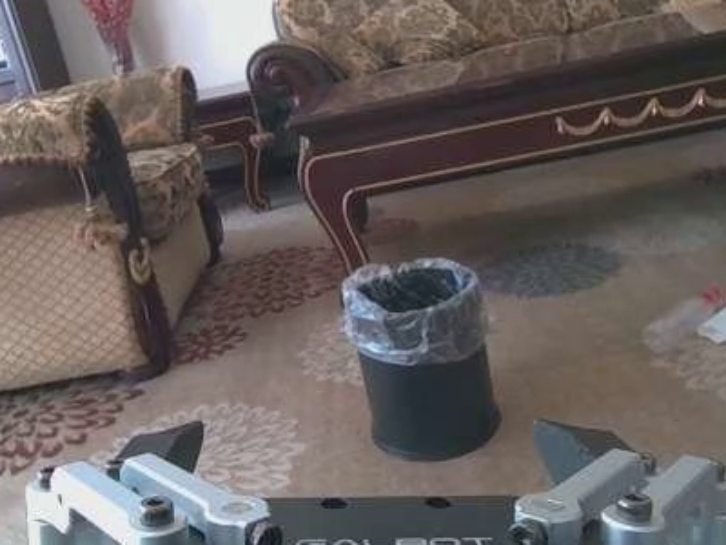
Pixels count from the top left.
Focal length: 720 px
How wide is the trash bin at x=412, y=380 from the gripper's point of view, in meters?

0.202

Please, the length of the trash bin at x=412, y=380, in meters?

0.346

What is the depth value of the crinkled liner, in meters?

1.103

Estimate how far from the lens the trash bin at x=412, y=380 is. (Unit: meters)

1.130

